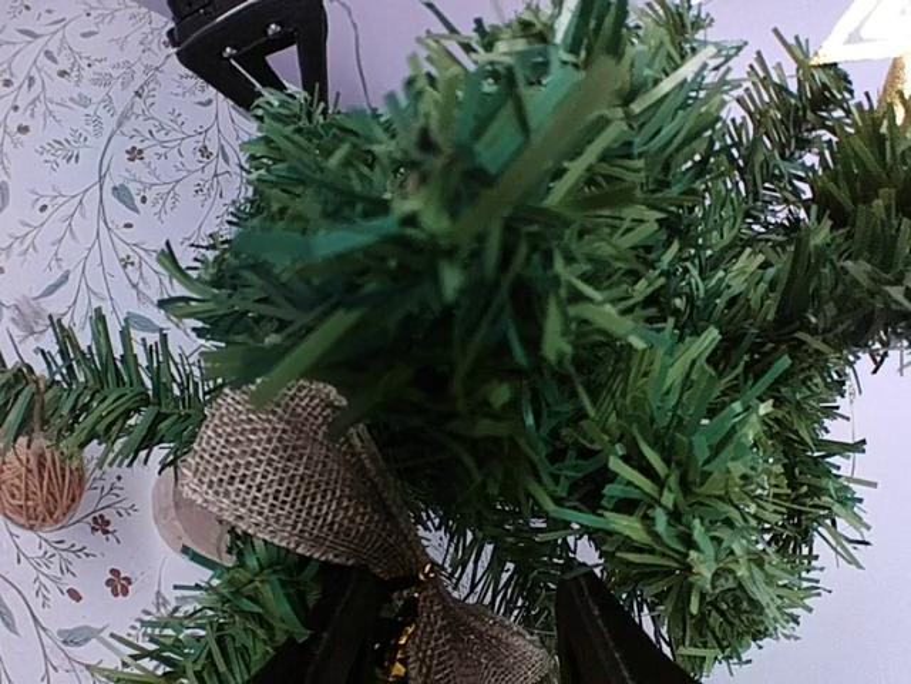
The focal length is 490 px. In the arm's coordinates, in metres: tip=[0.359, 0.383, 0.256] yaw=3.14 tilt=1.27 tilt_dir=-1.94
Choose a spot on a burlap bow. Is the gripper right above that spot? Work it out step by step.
Burlap bow: pixel (306, 485)
Going straight down, the gripper lands at: (153, 600)
Gap right in the image ≈ -0.042 m, ignoring height (the point only appears right of the landing spot because of the viewpoint)
Gap up in the image ≈ 0.011 m
Image right, in the arm's axes = (cos(yaw), sin(yaw)) = (cos(3.14), sin(3.14)) = (-1.000, 0.002)
Image up, in the arm's axes = (-sin(yaw), cos(yaw)) = (-0.002, -1.000)
Move = gap right * image right + gap up * image up = -0.042 * (-1.000, 0.002) + 0.011 * (-0.002, -1.000) = (0.042, -0.011) m
Goal = tip + move = (0.359, 0.383) + (0.042, -0.011) = (0.401, 0.372) m
Length of the move = sqrt(0.042^2 + (-0.011)^2) = 0.043 m
Lined up (within 0.02 m)? 0.043 >= 0.02, so no
